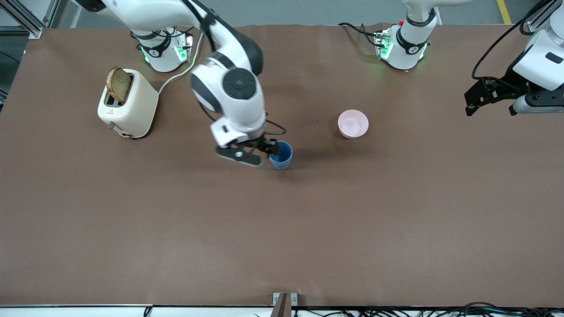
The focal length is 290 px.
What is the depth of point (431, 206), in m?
1.064
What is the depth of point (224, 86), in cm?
55.5
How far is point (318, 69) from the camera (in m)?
1.287
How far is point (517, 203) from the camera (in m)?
1.062
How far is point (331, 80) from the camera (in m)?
1.273
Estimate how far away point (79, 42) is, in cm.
136.2
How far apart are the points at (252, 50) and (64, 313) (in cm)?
106.0
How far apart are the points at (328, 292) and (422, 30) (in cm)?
100.1
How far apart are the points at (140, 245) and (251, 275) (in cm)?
41.4
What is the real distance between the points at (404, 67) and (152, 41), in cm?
105.6
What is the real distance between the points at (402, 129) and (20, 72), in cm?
169.7
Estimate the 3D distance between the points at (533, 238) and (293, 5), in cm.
230.4
